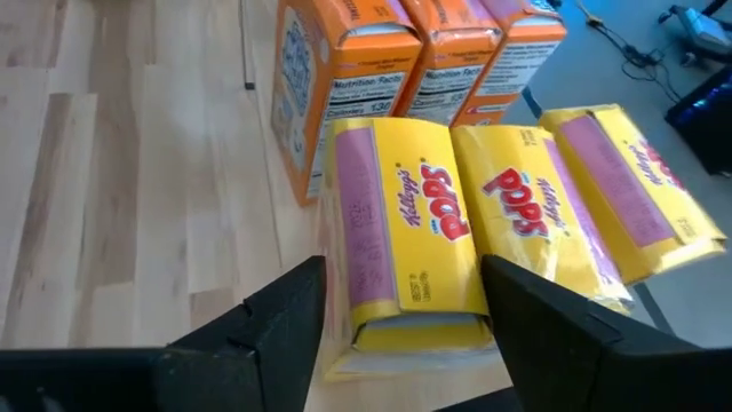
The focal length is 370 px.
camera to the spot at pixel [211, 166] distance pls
404 mm
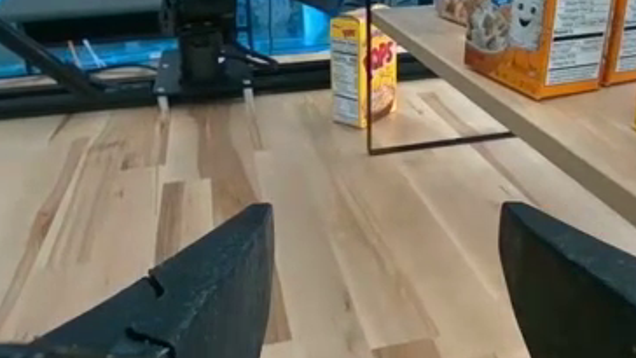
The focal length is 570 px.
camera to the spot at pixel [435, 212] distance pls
477 mm
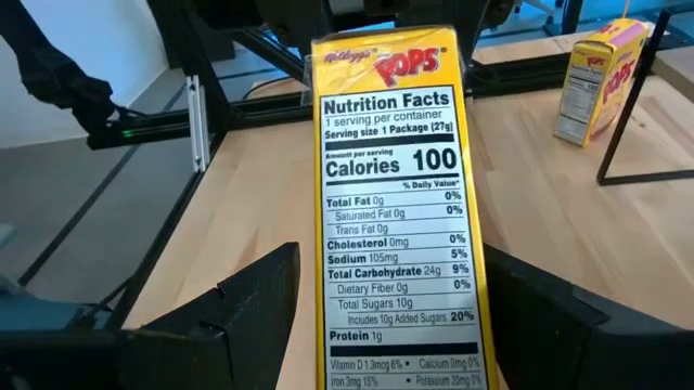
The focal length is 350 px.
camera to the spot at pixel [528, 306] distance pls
73 mm
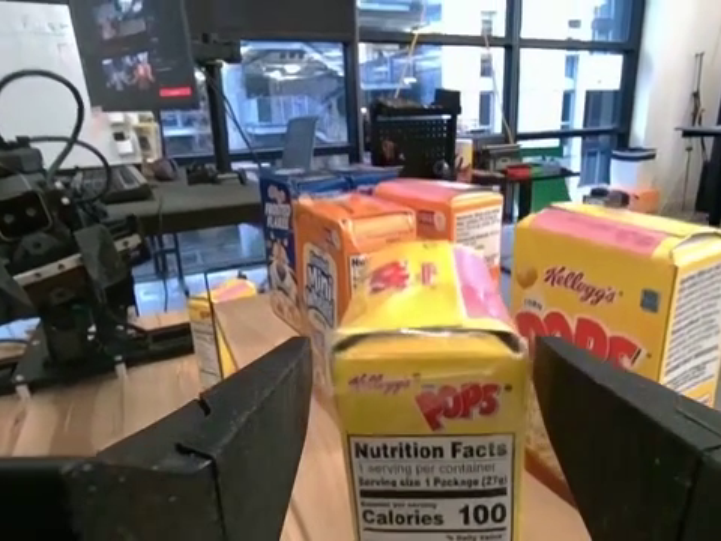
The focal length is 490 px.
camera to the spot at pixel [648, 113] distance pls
4049 mm
